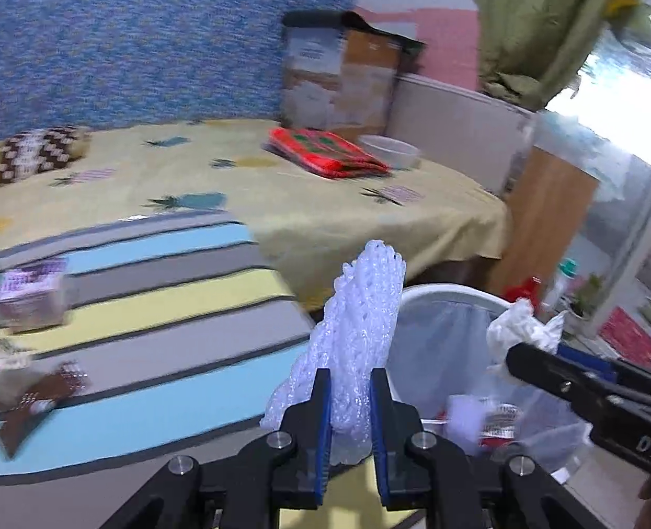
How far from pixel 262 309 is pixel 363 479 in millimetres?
156

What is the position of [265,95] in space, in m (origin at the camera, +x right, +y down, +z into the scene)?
(-0.284, -0.768, 1.302)

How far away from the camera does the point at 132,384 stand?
17.6cm

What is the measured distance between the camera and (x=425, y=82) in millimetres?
1111

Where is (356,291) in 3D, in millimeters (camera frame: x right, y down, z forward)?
(14, 12, 144)

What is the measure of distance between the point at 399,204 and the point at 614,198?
0.82 meters

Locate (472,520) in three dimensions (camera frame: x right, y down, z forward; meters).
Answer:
(0.028, 0.050, 0.043)

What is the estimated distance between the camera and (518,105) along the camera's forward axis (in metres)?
0.83

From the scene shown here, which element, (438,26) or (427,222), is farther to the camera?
(438,26)

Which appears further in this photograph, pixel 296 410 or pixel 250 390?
pixel 250 390

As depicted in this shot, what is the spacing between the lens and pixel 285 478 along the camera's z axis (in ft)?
0.21

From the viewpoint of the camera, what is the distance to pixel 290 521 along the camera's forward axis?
0.411 ft

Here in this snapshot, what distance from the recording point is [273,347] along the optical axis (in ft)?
0.76

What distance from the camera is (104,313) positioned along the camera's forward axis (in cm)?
22.2

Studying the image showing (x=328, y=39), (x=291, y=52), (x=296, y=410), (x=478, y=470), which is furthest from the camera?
(x=291, y=52)

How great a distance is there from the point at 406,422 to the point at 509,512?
0.134ft

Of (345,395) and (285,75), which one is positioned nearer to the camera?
(345,395)

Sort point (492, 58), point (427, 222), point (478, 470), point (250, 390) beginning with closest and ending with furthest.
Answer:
point (478, 470), point (250, 390), point (427, 222), point (492, 58)

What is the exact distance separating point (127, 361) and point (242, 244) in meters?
0.18

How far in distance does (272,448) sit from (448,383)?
330 mm

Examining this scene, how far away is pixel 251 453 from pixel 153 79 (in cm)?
138.7

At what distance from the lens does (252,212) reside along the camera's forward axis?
57.7 centimetres

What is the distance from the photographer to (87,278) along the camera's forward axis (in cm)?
25.1
